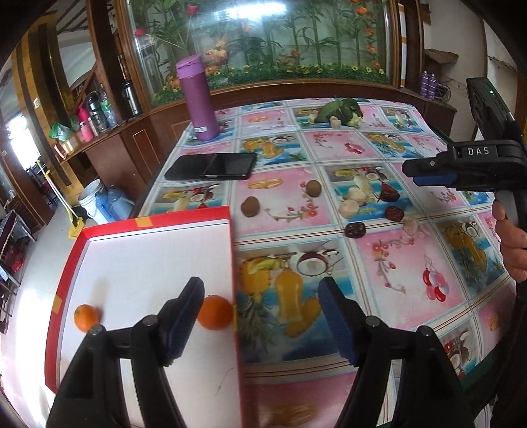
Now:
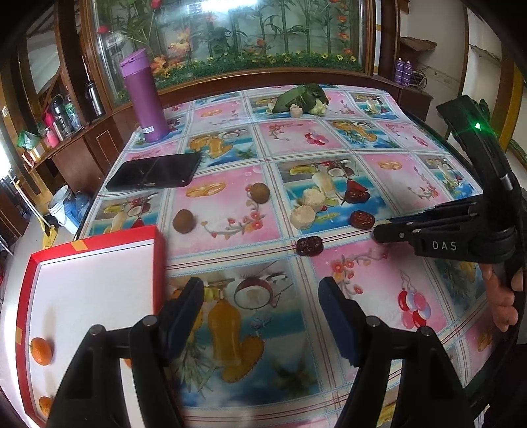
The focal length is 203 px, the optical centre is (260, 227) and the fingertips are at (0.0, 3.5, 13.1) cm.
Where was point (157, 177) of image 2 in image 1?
[218, 170]
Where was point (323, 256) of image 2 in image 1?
[365, 239]
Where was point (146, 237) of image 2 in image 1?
[220, 217]
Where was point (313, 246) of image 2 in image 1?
[358, 229]
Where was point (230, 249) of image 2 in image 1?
[291, 230]
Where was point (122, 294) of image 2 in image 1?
[193, 265]
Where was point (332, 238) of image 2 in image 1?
[371, 226]
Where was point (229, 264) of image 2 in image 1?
[291, 242]
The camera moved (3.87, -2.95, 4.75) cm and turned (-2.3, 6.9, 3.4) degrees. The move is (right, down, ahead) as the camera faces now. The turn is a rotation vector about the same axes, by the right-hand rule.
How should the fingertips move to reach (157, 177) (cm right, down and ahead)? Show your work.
Match in image 1: (218, 170)
Lens distortion: too large to triangulate
Estimated depth: about 27.4 cm
Right of the camera: about -15.7 cm
Down from the camera: about -7.6 cm
Offset = (right, down, depth) - fingertips = (-15.7, -7.6, 27.4) - (0.0, 3.5, 13.1) = (-15.7, -11.1, 14.3) cm
Between the fingers? no
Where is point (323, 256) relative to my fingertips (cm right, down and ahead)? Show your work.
Match in image 1: (365, 239)
Lens distortion: significant, but it mostly cancels in the depth
Corrected for the turn = (365, 239) rotated by (2.3, -6.9, -3.4) degrees = (336, 225)
Parallax in y = 225 - 256 = -31 px
Pixels from centre = 225 - 227 = -2 px
Depth = (focal length * move down - pixels from centre * move ahead) / parallax = (203 * (-2.95) - (-2) * 4.75) / (-31) = (-598.85 - (-9.5)) / (-31) = -589.35 / (-31) = 19.0 cm
Right of the camera: about 6.2 cm
Down from the camera: about 2.9 cm
Offset = (right, down, depth) - fingertips = (6.2, 2.9, 19.0) - (0.0, 3.5, 13.1) = (6.2, -0.6, 5.9) cm
Between the fingers? no
